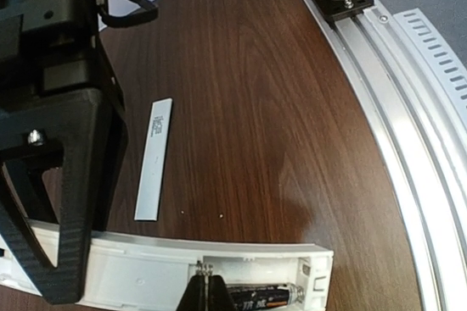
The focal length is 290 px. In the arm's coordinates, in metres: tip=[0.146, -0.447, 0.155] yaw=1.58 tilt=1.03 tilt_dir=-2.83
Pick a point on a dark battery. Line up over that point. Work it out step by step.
Dark battery: pixel (249, 297)
Where the gripper would land: (285, 286)
Error right in the image ≈ 0.010 m, after correcting for the viewing angle (in raw pixels, the point is left of the landing spot)
Error up in the image ≈ -0.004 m
Image right, in the arm's axes = (cos(yaw), sin(yaw)) = (cos(1.58), sin(1.58)) = (-0.009, 1.000)
Image up, in the arm's axes = (-sin(yaw), cos(yaw)) = (-1.000, -0.009)
Move = error right × image right + error up × image up = 0.010 × (-0.009, 1.000) + (-0.004) × (-1.000, -0.009) = (0.004, 0.010) m
New position = tip + move = (0.146, -0.447) + (0.004, 0.010) = (0.150, -0.437) m
Length of the move = √(0.004² + 0.010²) = 0.011 m
Lined up before the move (within 0.02 m)? 0.011 < 0.02, so yes
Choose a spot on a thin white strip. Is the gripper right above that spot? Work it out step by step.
Thin white strip: pixel (147, 211)
Where the gripper would land: (285, 286)
Error right in the image ≈ -0.140 m
Error up in the image ≈ 0.080 m
Image right, in the arm's axes = (cos(yaw), sin(yaw)) = (cos(1.58), sin(1.58)) = (-0.009, 1.000)
Image up, in the arm's axes = (-sin(yaw), cos(yaw)) = (-1.000, -0.009)
Move = error right × image right + error up × image up = -0.140 × (-0.009, 1.000) + 0.080 × (-1.000, -0.009) = (-0.079, -0.141) m
New position = tip + move = (0.146, -0.447) + (-0.079, -0.141) = (0.067, -0.588) m
Length of the move = √((-0.079)² + (-0.141)²) = 0.162 m
Lined up (within 0.02 m)? 0.162 ≥ 0.02, so no
